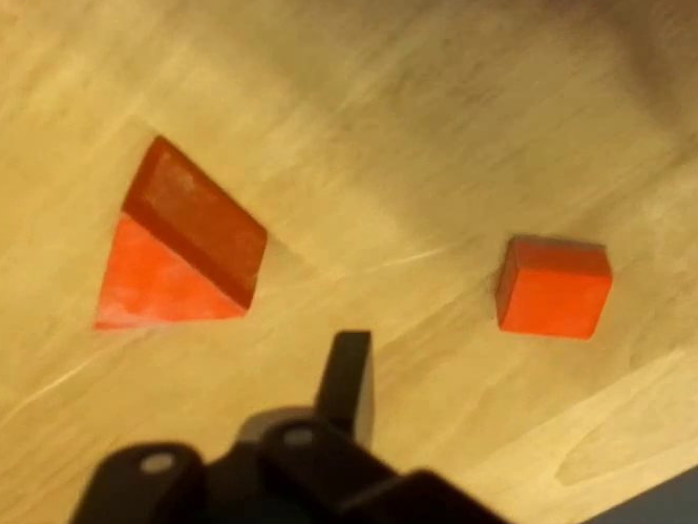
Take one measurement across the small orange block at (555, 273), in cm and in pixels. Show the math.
Actual span ≈ 3.3 cm
Edge pixels: (548, 336), (559, 238)
Span in pixels = √((559 − 548)² + (336 − 238)²) = 99 px
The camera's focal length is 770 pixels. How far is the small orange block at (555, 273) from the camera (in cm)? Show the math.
Depth = focal length × actual span / span in pixels = 770 × 3.3 / 99 = 25.7 cm
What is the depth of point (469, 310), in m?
0.278
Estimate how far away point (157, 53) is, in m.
0.212
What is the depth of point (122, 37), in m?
0.209
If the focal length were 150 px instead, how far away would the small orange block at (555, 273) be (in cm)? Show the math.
Depth = focal length × actual span / span in pixels = 150 × 3.3 / 99 = 5.0 cm
